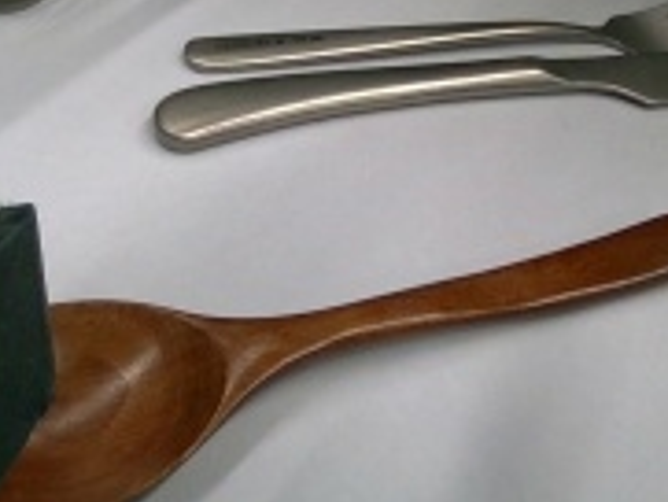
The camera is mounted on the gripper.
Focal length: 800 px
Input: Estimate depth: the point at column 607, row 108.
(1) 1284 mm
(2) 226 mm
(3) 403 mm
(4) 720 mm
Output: (2)
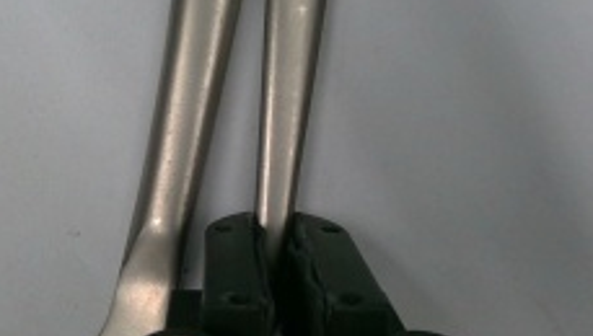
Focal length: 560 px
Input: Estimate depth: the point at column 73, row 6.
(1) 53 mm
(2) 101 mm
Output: (2)
